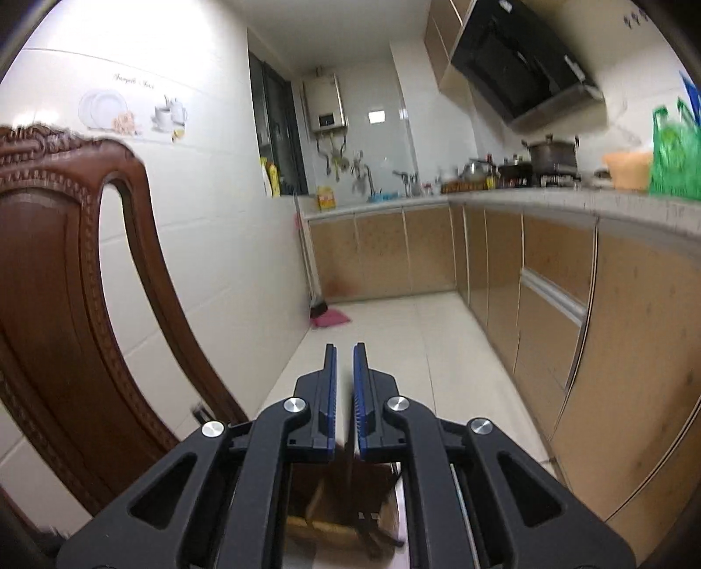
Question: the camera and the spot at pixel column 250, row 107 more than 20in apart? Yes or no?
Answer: Yes.

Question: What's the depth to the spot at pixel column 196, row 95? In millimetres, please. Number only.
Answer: 796

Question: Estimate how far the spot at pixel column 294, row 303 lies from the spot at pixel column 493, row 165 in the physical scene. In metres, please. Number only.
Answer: 1.460

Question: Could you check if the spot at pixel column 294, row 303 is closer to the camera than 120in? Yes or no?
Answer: Yes.

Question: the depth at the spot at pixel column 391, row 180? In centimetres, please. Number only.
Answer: 231.8

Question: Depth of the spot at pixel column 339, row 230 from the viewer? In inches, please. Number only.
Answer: 82.7

